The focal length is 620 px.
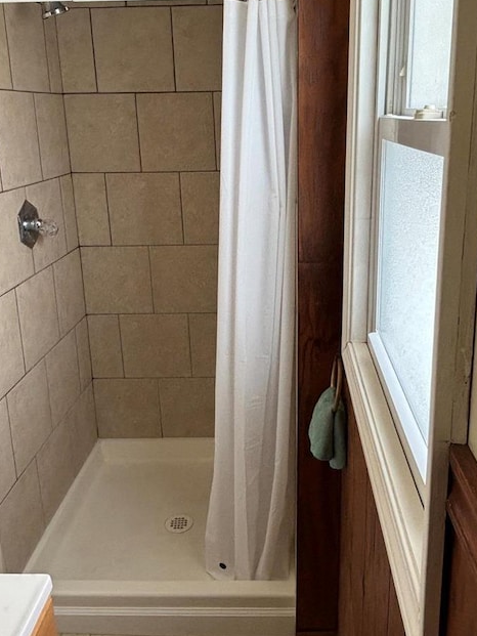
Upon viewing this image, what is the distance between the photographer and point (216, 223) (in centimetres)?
255

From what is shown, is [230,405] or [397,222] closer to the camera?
[397,222]

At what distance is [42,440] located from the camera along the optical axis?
7.45ft

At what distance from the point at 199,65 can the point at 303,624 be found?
6.58 feet

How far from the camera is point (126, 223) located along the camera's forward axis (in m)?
2.57

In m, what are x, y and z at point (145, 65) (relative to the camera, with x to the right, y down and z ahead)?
(-0.36, -0.99, 2.37)

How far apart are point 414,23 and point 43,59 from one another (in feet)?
5.32

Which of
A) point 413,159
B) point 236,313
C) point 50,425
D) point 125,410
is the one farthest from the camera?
point 125,410

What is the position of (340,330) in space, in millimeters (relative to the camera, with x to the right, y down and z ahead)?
(270, 32, 1630)

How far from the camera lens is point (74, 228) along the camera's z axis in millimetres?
2560

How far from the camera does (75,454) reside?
2.62 meters

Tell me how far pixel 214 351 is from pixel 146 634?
1104 mm

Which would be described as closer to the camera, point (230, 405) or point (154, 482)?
point (230, 405)

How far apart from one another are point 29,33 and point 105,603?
1.92 m

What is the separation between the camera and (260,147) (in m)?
1.67

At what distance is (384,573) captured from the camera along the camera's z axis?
3.51ft

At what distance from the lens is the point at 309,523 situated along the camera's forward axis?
183 centimetres

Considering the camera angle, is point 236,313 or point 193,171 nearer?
point 236,313

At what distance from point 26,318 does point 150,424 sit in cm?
96

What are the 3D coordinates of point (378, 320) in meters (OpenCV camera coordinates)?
(0.30, 0.00, 1.33)

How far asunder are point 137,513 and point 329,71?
6.10 ft

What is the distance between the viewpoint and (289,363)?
1.79m

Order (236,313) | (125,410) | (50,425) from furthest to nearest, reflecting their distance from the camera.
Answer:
(125,410) > (50,425) > (236,313)
